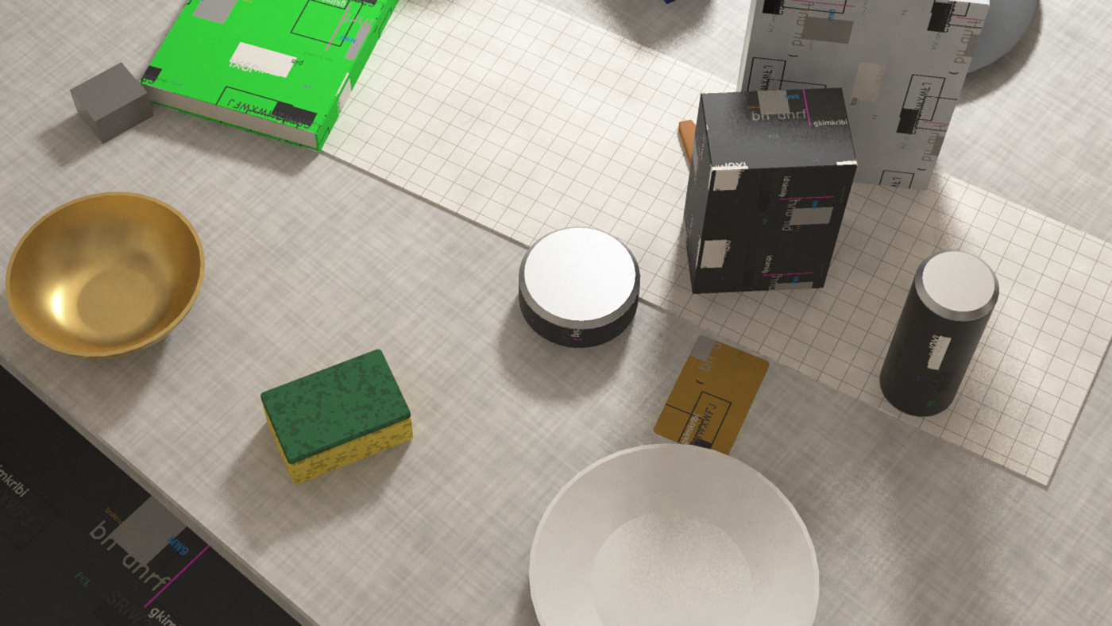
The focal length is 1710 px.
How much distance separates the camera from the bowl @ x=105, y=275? 1.22m
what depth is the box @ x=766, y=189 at 1.12m
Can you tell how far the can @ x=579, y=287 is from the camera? 1.19m
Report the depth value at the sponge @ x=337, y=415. 1.13m
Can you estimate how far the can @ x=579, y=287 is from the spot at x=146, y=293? 0.31m
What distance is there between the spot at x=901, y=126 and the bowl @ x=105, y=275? 0.58m
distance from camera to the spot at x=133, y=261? 1.23m
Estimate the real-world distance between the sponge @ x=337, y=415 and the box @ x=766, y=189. 0.32m
